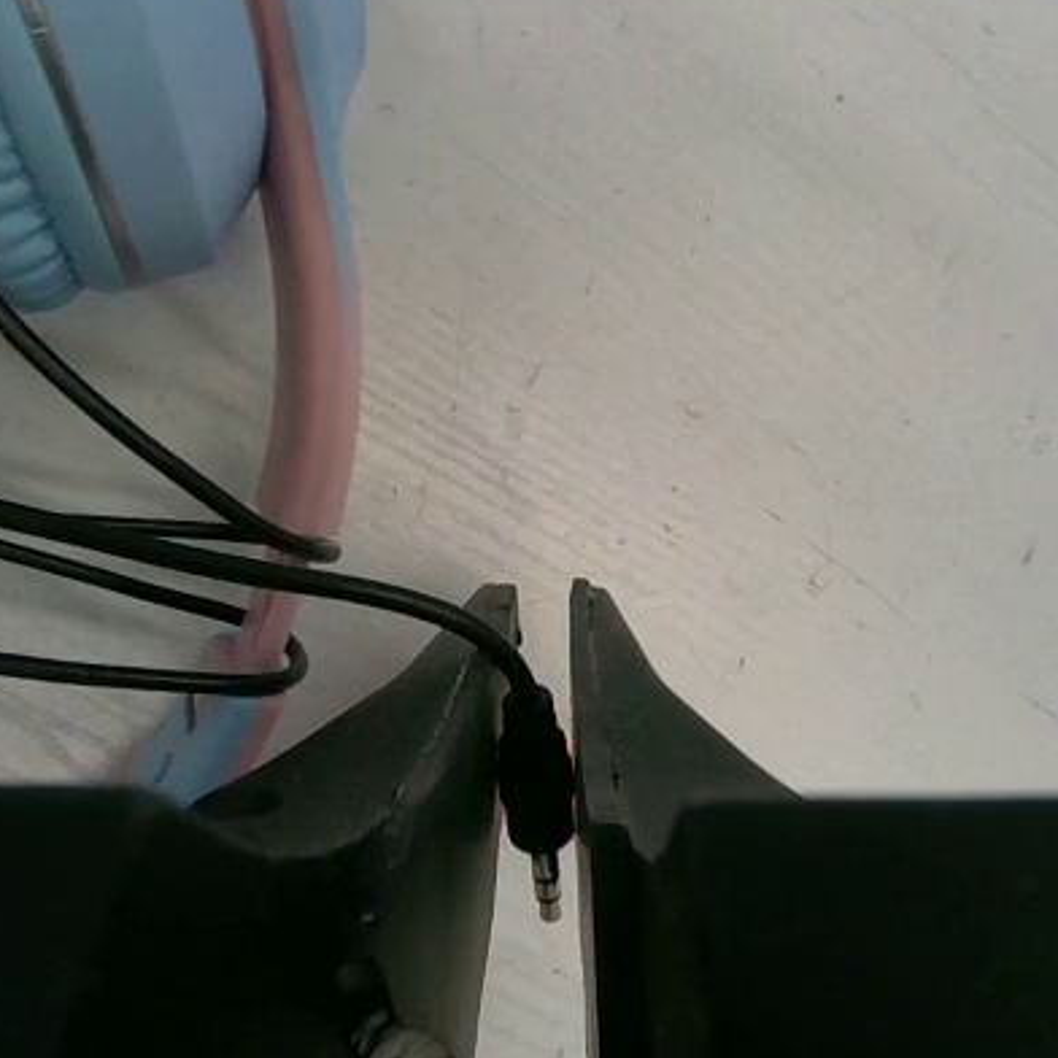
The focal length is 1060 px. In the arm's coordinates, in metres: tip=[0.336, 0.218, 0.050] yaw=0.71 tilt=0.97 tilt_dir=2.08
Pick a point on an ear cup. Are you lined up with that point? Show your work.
Ear cup: at (12, 6)
Going straight down, the gripper lands at: (495, 604)
Gap right in the picture ~ -0.059 m
Gap up in the picture ~ 0.054 m
Picture right, in the arm's axes = (cos(yaw), sin(yaw)) = (cos(0.71), sin(0.71)) = (0.758, 0.652)
Picture up, in the arm's axes = (-sin(yaw), cos(yaw)) = (-0.652, 0.758)
Move = gap right * picture right + gap up * picture up = -0.059 * (0.758, 0.652) + 0.054 * (-0.652, 0.758) = (-0.080, 0.002) m
New position = tip + move = (0.336, 0.218) + (-0.080, 0.002) = (0.256, 0.220) m
Length of the move = sqrt((-0.080)**2 + 0.002**2) = 0.080 m
Lined up (within 0.02 m)? 0.080 >= 0.02, so no
